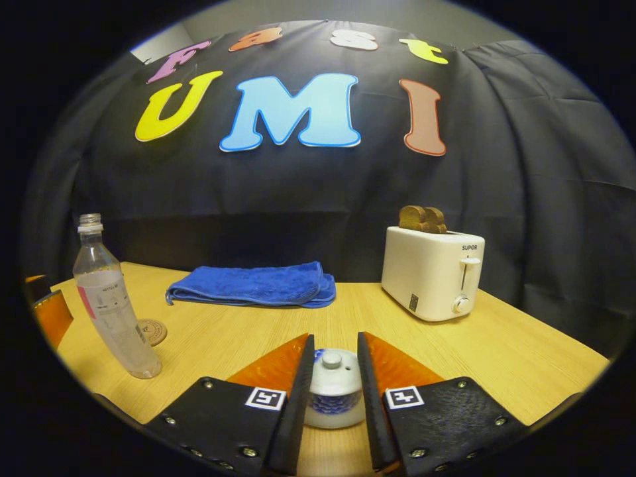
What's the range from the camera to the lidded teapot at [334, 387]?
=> 9.4 centimeters
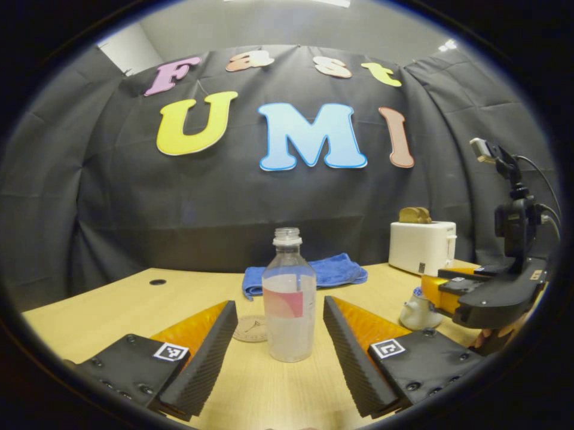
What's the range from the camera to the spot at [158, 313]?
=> 30.3 centimeters
